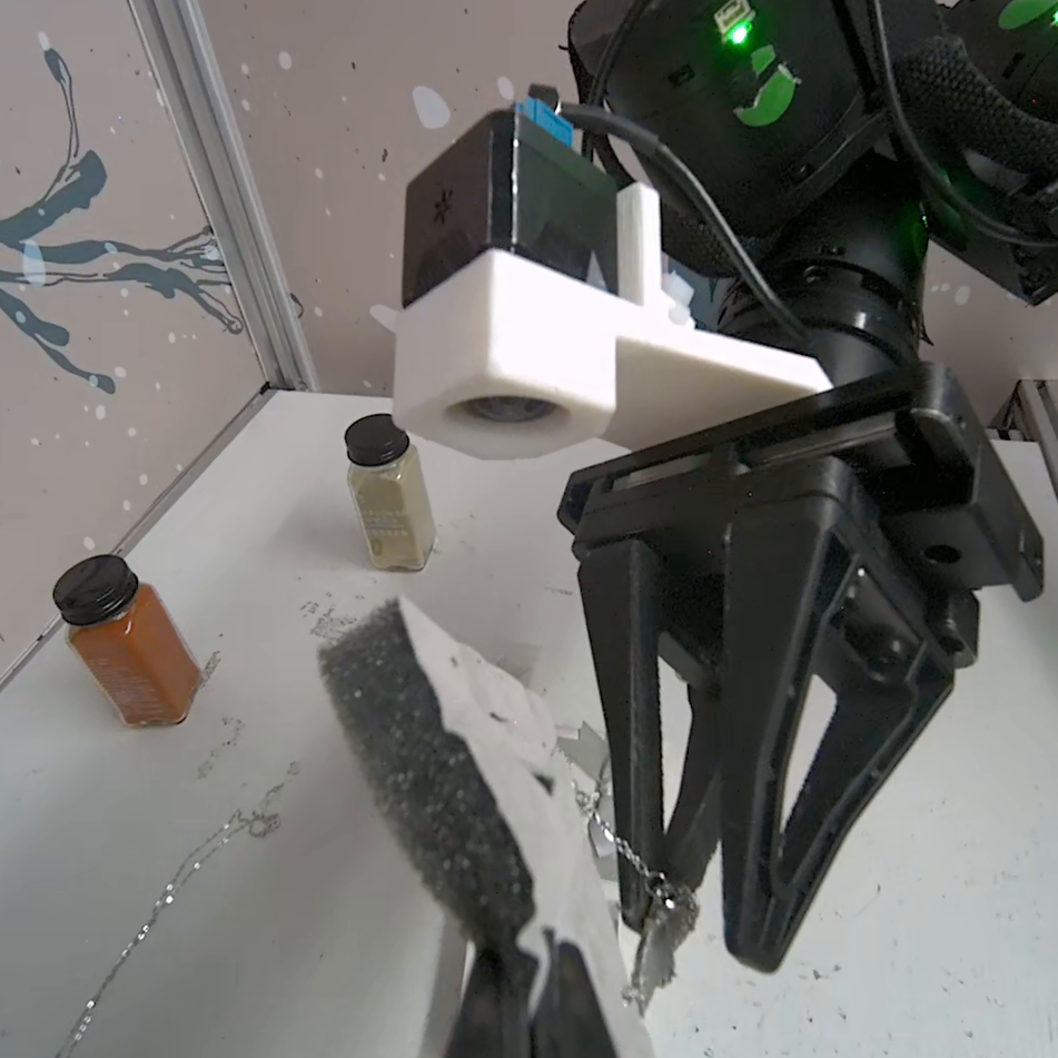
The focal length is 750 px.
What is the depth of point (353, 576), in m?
0.573
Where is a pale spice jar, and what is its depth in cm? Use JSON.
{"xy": [391, 498], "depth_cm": 52.3}
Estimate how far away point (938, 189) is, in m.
0.191
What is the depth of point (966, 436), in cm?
14.1
